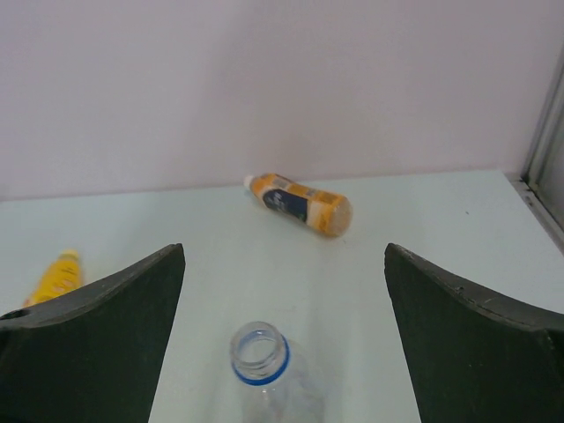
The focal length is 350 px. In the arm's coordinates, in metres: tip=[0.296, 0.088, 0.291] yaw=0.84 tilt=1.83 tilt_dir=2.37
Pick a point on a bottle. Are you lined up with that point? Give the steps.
Bottle: pixel (326, 211)
Where the gripper would land if lowered vertically: below the picture
Error right in the picture ≈ 0.027 m
Error up in the picture ≈ 0.313 m
Picture right, in the arm's axes = (cos(yaw), sin(yaw)) = (cos(0.84), sin(0.84)) = (0.667, 0.745)
Picture up, in the arm's axes = (-sin(yaw), cos(yaw)) = (-0.745, 0.667)
Move = error right × picture right + error up × picture up = 0.027 × (0.667, 0.745) + 0.313 × (-0.745, 0.667) = (-0.215, 0.229) m
New position = tip + move = (0.296, 0.088) + (-0.215, 0.229) = (0.081, 0.317) m
Length of the move = √((-0.215)² + 0.229²) = 0.314 m
Lined up (within 0.02 m)? 0.314 ≥ 0.02, so no
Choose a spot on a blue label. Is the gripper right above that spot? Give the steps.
Blue label: pixel (278, 200)
Where the gripper would land if lowered vertically: below the picture
Error right in the picture ≈ -0.049 m
Error up in the picture ≈ 0.375 m
Picture right, in the arm's axes = (cos(yaw), sin(yaw)) = (cos(0.84), sin(0.84)) = (0.667, 0.745)
Picture up, in the arm's axes = (-sin(yaw), cos(yaw)) = (-0.745, 0.667)
Move = error right × picture right + error up × picture up = -0.049 × (0.667, 0.745) + 0.375 × (-0.745, 0.667) = (-0.312, 0.214) m
New position = tip + move = (0.296, 0.088) + (-0.312, 0.214) = (-0.016, 0.302) m
Length of the move = √((-0.312)² + 0.214²) = 0.378 m
Lined up (within 0.02 m)? 0.378 ≥ 0.02, so no
